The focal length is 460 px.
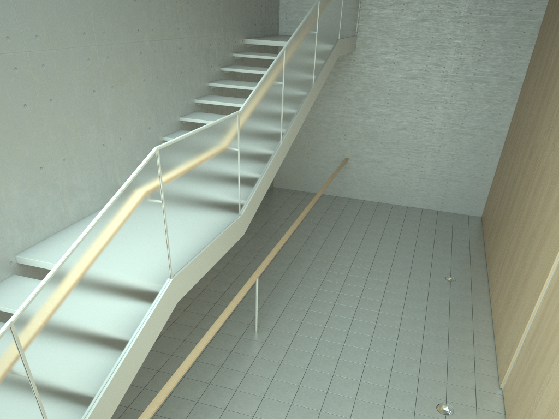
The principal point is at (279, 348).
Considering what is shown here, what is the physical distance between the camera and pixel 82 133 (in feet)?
15.2

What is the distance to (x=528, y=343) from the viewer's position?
479 cm

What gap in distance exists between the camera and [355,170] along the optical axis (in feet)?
33.4

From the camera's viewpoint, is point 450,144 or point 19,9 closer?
point 19,9

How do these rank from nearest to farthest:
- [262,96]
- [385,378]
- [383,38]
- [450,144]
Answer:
[262,96] < [385,378] < [383,38] < [450,144]

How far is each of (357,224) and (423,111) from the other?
2.55 m

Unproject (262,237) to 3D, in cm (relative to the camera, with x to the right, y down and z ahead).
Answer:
(-31, -207, 861)

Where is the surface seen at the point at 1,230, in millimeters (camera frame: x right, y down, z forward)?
(-2373, -1005, 3958)

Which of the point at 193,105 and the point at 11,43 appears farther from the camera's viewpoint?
the point at 193,105

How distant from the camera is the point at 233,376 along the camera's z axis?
17.6 ft

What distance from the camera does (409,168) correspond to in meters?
9.84

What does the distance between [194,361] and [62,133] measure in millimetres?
2694

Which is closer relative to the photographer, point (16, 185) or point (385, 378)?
point (16, 185)

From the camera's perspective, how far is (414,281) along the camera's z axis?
7436 mm

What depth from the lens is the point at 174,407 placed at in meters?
4.92

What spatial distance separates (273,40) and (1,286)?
247 inches

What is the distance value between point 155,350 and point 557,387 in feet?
14.0

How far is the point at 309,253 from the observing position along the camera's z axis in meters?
8.13

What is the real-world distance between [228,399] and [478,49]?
797 centimetres

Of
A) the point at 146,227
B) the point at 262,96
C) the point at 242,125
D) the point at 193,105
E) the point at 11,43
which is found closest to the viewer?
the point at 146,227

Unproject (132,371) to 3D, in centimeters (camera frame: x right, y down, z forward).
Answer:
(-110, 17, 348)

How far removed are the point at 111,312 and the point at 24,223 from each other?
6.01 ft

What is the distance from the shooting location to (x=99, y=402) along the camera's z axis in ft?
10.3
